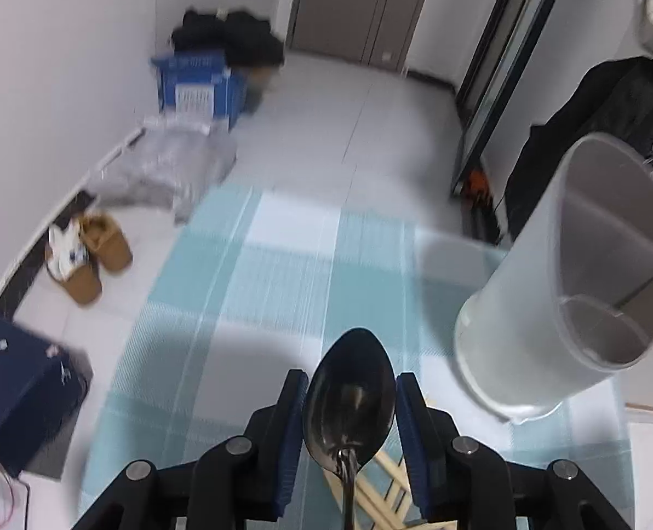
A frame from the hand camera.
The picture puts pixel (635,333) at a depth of 13.3 cm.
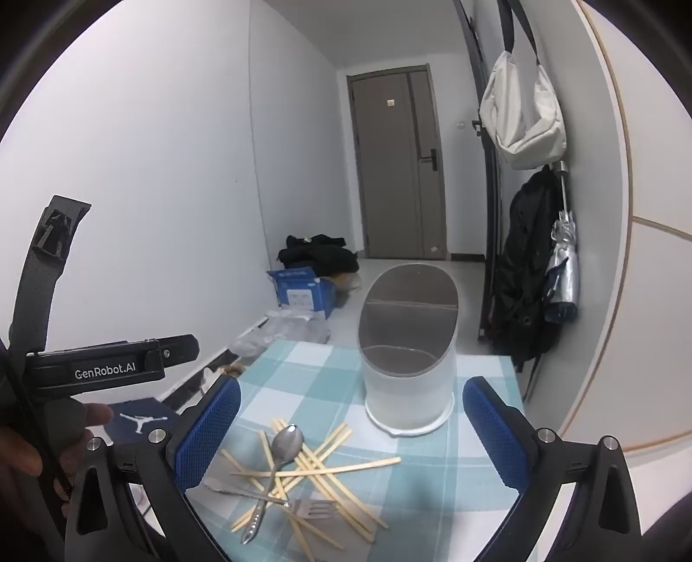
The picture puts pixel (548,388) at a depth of 51.5 cm.
